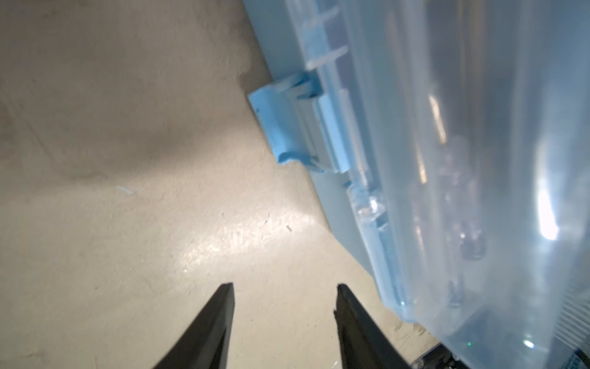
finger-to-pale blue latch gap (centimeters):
6.6
